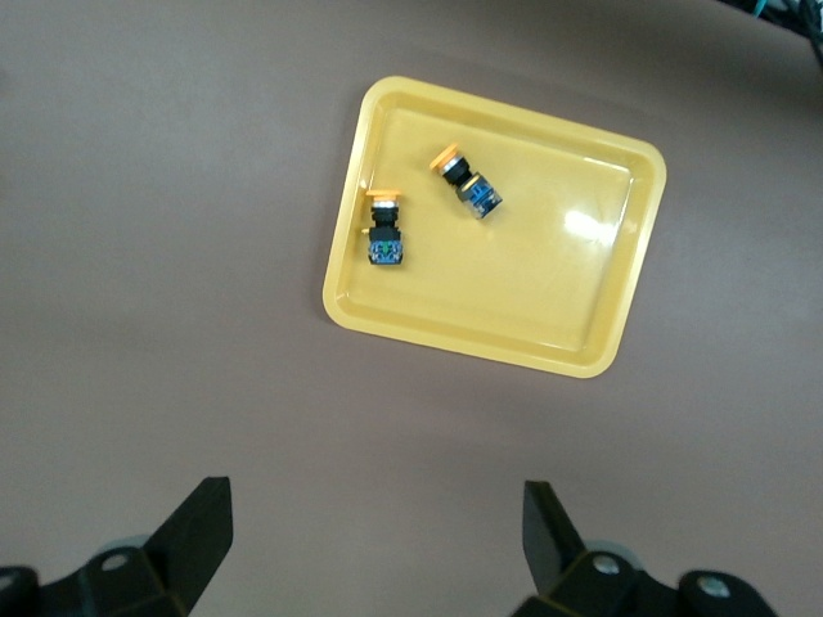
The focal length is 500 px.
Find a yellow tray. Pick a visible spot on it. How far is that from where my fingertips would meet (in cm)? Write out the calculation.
Where the fingertips would meet: pixel (381, 491), depth ≈ 16.4 cm
Yellow tray: pixel (527, 286), depth ≈ 56.7 cm
Forward = object depth − fingertip depth = 56.7 − 16.4 = 40.3 cm
Right of the fingertips ≈ 13.9 cm
Down from the fingertips ≈ -8.8 cm
Straight-line distance = √(forward² + right² + down²) = √(40.3² + 13.9² + (-8.8)²) = 43.5 cm
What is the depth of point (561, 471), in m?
0.603
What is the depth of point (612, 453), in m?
0.604
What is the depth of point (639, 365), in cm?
58.9
